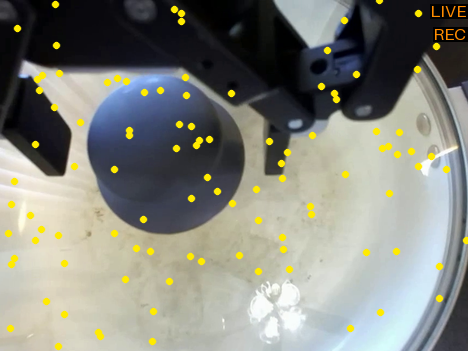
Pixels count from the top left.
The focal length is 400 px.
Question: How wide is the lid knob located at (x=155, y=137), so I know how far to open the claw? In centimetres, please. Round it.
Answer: Around 7 centimetres

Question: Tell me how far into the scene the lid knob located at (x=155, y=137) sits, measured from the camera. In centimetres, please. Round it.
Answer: Around 15 centimetres

